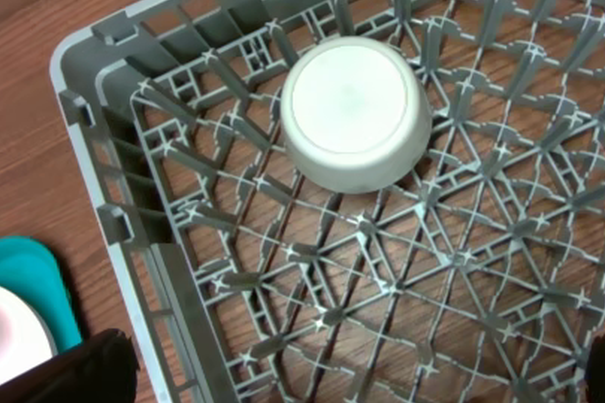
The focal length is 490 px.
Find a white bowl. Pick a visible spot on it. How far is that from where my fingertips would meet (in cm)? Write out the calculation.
Where the fingertips would meet: pixel (359, 358), depth ≈ 9.5 cm
White bowl: pixel (356, 109), depth ≈ 33.4 cm
Ahead = object depth − fingertip depth = 33.4 − 9.5 = 23.9 cm
Right of the fingertips ≈ -0.2 cm
Down from the fingertips ≈ -8.3 cm
Distance = √(ahead² + right² + down²) = √(23.9² + (-0.2)² + (-8.3)²) = 25.3 cm
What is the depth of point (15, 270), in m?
0.436
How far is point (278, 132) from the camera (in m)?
0.428
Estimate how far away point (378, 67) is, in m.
0.338
